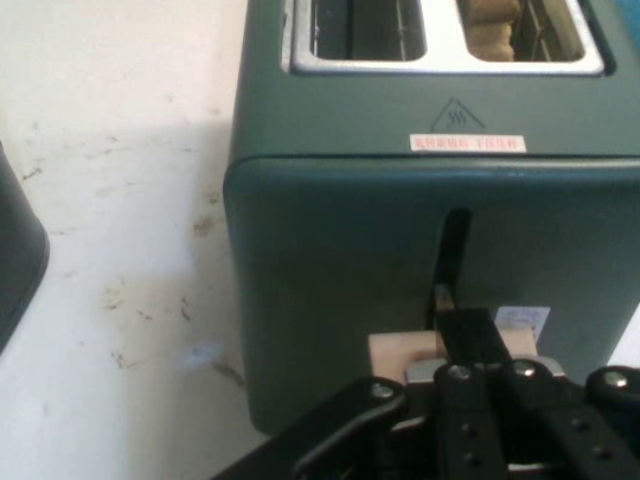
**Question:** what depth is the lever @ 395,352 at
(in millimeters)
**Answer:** 180 mm

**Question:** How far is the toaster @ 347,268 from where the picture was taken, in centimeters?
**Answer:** 20.8 cm

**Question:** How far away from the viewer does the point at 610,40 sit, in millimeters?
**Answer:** 220 mm

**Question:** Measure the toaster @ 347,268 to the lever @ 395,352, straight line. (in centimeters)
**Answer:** 3.6 cm

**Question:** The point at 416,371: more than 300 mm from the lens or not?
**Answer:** no

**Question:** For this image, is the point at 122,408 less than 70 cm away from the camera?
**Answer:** yes

